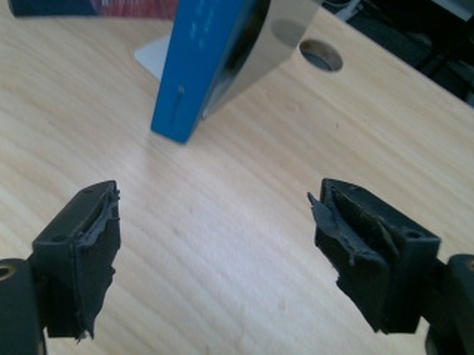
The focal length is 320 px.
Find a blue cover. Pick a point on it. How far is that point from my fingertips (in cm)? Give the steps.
Where the fingertips would meet: pixel (217, 202), depth: about 11.2 cm
Blue cover: pixel (211, 19), depth: about 15.2 cm
Forward = object depth - fingertip depth = 15.2 - 11.2 = 4.0 cm
Right of the fingertips: about 0.0 cm
Down from the fingertips: about -8.4 cm
Total distance = sqrt(forward^2 + right^2 + down^2) = sqrt(4.0^2 + 0.0^2 + (-8.4)^2) = 9.3 cm
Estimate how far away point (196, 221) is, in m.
0.205
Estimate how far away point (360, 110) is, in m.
0.301
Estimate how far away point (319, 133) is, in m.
0.271
